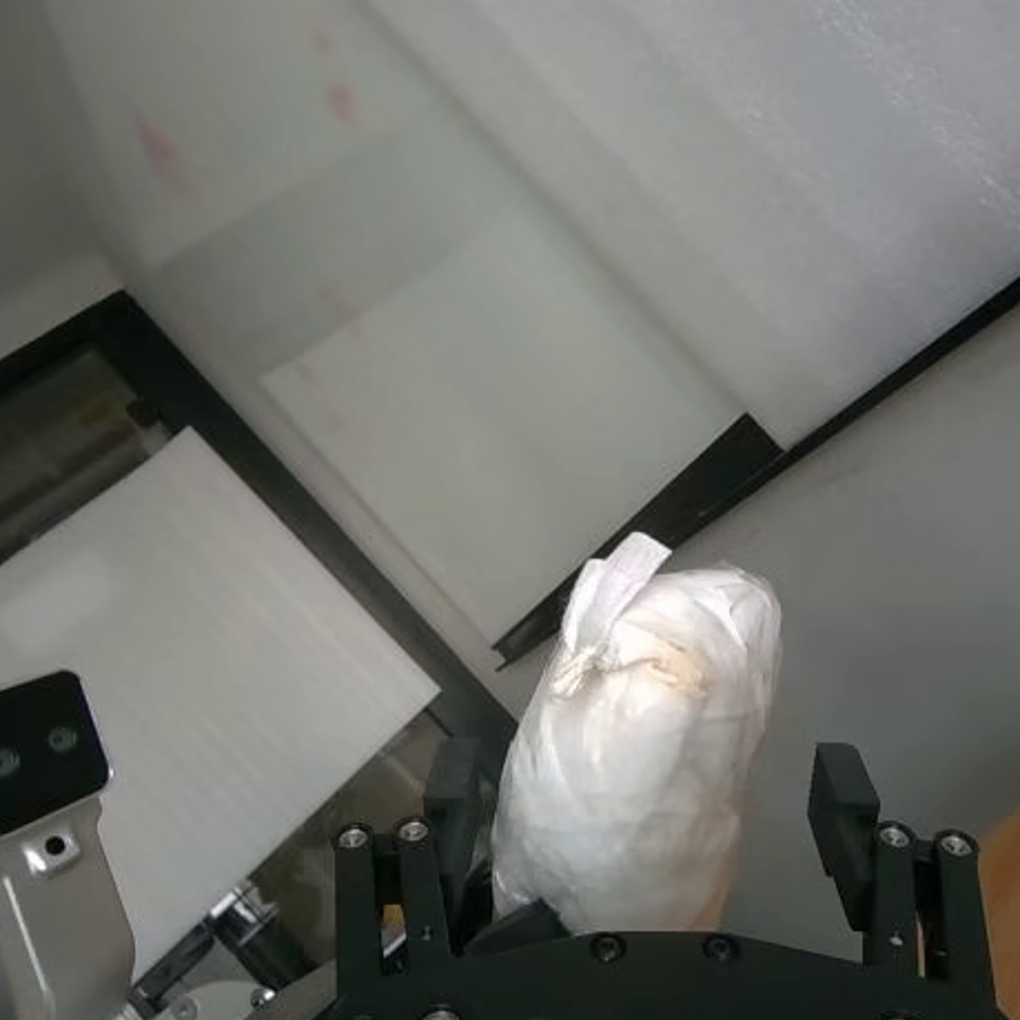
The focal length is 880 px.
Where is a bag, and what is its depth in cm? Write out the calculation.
Pixel: (635, 735)
Edges: (525, 713), (751, 769)
Size in the image = √((751 − 525)² + (769 − 713)²) = 233 px
Physical size ≈ 4.1 cm
Distance = focal length × physical size ÷ size in the image = 880 × 4.1 ÷ 233 = 15.5 cm
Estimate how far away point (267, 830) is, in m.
2.35
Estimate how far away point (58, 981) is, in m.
0.26
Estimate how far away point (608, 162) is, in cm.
62.5
